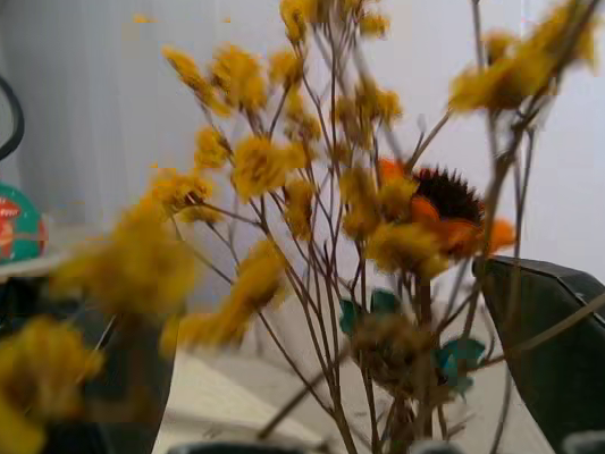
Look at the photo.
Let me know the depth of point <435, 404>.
About 6.1 in

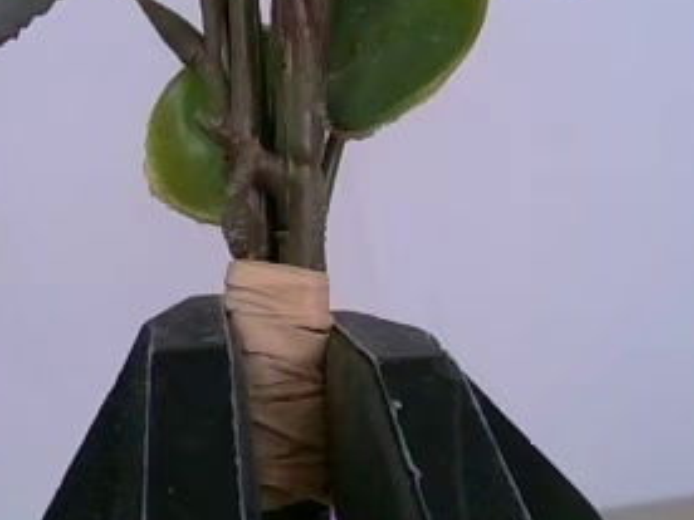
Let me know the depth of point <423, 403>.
About 3.0 in

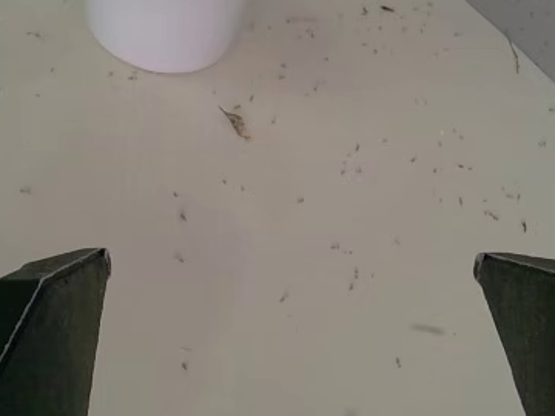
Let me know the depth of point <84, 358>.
About 3.5 in

